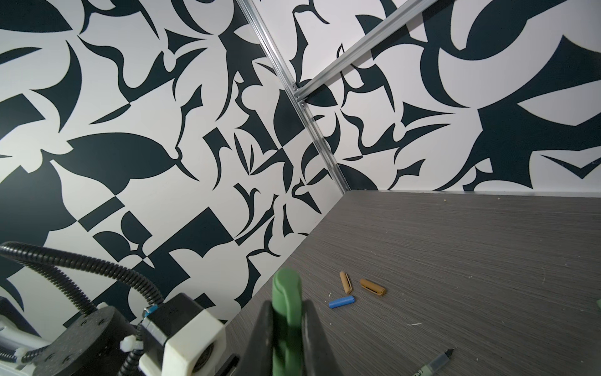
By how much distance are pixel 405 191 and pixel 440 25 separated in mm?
418

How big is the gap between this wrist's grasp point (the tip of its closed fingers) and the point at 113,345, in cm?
17.5

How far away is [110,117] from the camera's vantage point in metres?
0.556

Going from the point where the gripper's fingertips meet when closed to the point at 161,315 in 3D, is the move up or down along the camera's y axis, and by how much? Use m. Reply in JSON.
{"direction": "down", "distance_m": 0.027}

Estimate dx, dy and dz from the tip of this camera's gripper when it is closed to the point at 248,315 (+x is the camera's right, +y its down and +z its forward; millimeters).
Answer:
(-112, 291, 520)

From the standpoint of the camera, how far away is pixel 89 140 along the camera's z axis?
0.537 m

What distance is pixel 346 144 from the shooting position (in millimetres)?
768

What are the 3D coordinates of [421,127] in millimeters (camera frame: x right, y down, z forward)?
(344, -151, 538)

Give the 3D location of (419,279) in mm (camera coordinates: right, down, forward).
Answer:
(257, 163, 407)

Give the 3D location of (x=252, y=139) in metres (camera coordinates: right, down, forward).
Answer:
(-0.121, -0.166, 0.736)

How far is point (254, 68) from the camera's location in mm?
735

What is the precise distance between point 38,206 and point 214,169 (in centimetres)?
41.0

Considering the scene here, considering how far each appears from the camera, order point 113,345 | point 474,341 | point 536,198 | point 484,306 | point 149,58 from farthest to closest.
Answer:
point 149,58 > point 536,198 > point 484,306 > point 474,341 > point 113,345

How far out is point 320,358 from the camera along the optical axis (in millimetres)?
62

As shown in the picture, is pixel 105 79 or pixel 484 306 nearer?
pixel 484 306

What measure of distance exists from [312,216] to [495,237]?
54.6 cm

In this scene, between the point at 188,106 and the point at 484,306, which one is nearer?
the point at 484,306

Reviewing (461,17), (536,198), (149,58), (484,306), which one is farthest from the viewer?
(149,58)

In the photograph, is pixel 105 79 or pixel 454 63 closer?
pixel 454 63

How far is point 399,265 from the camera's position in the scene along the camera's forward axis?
1.497 feet

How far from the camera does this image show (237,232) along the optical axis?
71.7cm

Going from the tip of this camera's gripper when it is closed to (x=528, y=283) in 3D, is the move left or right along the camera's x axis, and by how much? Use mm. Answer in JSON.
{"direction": "right", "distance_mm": 361}

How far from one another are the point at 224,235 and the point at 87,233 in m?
0.346

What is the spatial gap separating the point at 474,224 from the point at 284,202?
1.768ft

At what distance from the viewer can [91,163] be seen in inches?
21.24

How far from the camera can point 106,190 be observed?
1.818ft

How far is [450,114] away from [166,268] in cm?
82.9
